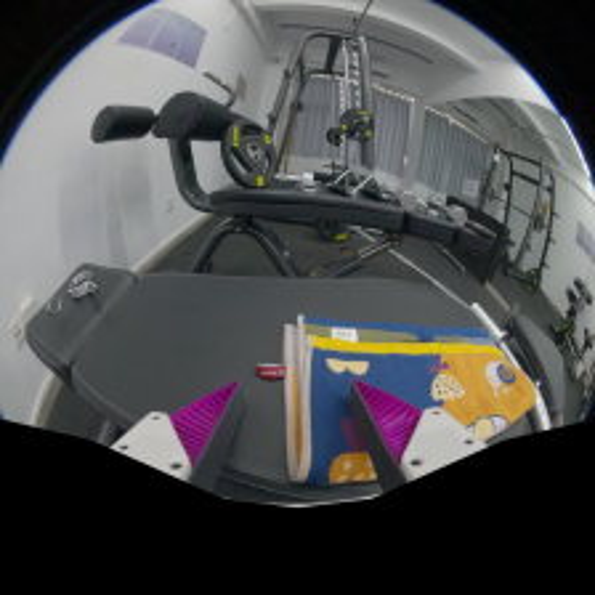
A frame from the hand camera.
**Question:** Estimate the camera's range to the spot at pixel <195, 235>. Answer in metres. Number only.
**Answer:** 1.796

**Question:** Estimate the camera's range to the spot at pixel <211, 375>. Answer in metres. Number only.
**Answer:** 0.215

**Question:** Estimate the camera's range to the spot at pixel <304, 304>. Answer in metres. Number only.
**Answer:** 0.327

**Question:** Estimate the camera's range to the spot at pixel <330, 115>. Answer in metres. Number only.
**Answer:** 3.346

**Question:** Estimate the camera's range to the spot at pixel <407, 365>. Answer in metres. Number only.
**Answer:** 0.243

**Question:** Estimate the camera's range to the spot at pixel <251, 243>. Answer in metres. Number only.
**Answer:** 1.801

